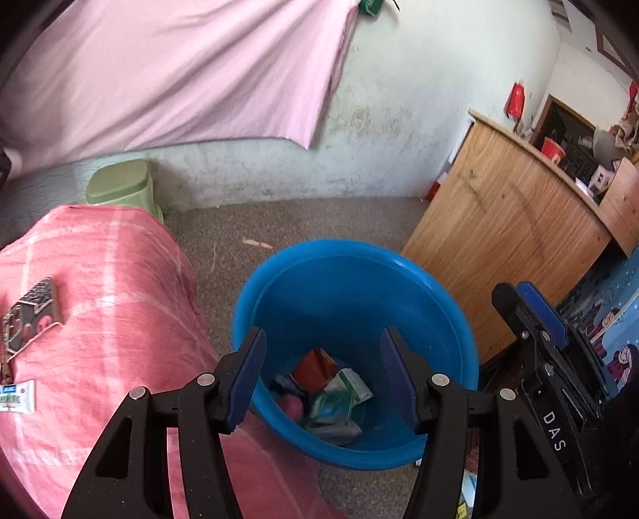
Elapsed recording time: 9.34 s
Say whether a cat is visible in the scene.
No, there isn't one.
What depth does the camera see the pink checked cloth seen at (119,319) at? In cm, please.
11.8 cm
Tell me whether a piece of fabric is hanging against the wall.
Yes, a pink cloth hangs against the wall.
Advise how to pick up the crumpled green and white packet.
Pinch it gently from above.
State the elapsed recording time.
9.34 s
